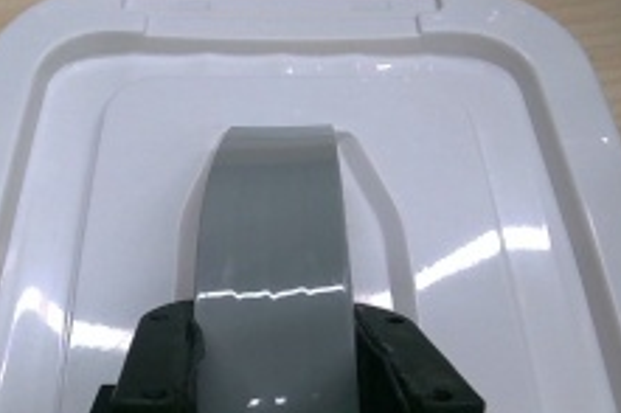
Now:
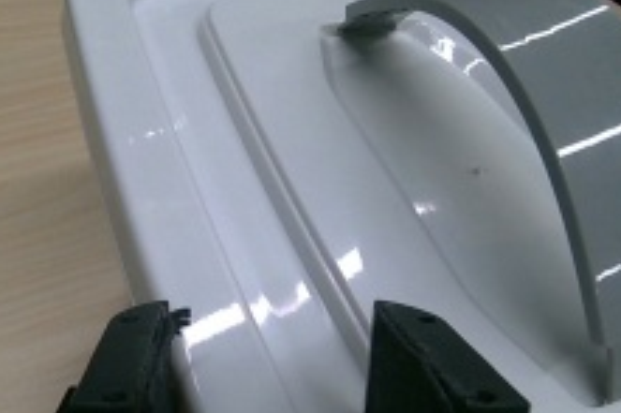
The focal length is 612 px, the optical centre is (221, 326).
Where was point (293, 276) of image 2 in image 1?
out of view
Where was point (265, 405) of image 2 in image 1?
out of view
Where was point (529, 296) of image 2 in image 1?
out of view
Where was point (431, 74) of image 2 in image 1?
out of view
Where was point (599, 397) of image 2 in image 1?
out of view
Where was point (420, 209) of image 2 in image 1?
out of view
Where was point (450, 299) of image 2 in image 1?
out of view
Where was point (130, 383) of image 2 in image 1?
on the gripper
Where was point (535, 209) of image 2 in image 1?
out of view
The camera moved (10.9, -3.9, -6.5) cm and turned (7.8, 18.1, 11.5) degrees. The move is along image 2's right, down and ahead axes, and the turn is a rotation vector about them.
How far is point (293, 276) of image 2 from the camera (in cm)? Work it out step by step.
In image 1: out of view, so can't triangulate
Estimated depth: about 13.1 cm
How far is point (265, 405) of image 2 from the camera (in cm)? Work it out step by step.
In image 1: out of view, so can't triangulate
Estimated depth: about 9.8 cm
